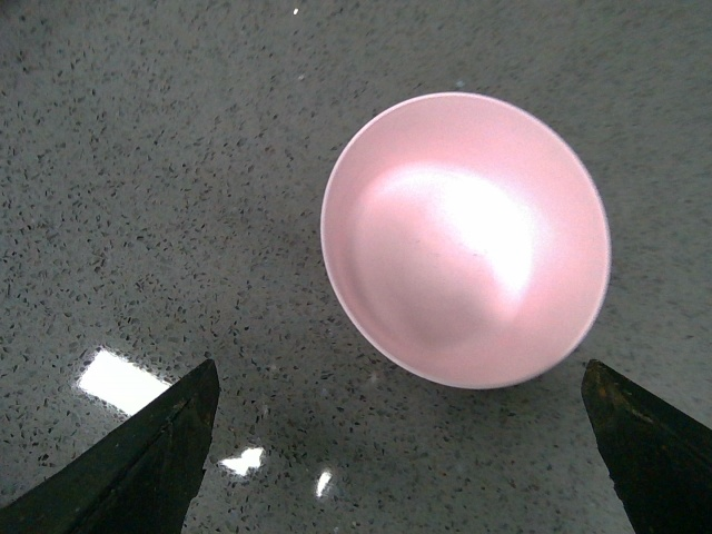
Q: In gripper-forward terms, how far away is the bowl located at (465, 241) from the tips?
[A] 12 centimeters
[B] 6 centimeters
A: A
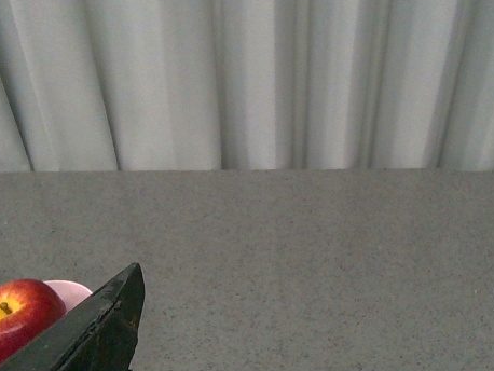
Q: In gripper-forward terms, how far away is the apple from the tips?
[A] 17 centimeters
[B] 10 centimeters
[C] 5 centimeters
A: A
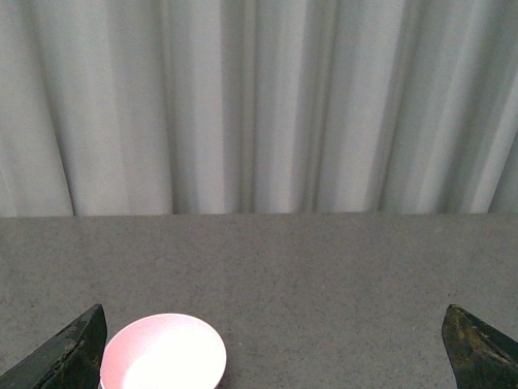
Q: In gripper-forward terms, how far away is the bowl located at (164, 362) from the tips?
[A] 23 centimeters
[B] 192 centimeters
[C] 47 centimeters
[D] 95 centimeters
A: A
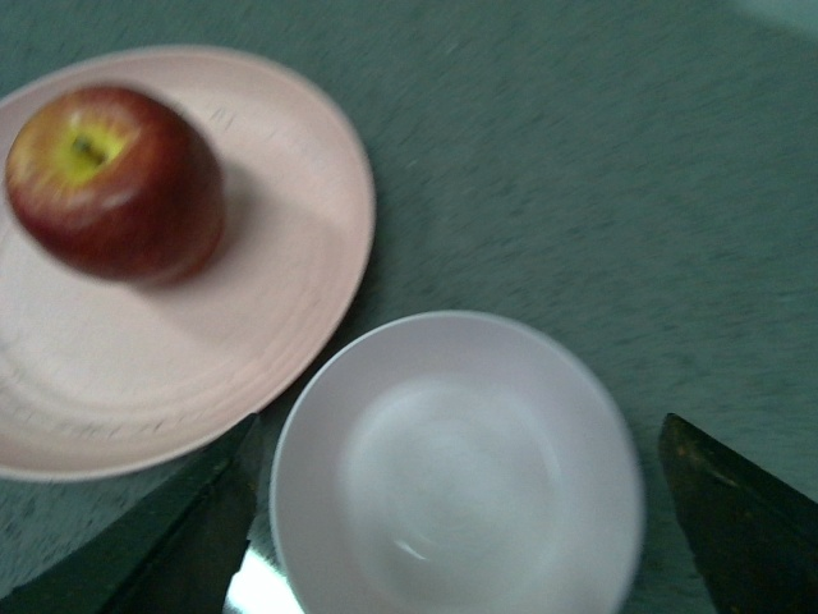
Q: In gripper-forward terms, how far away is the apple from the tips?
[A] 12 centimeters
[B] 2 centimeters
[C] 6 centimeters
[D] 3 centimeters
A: A
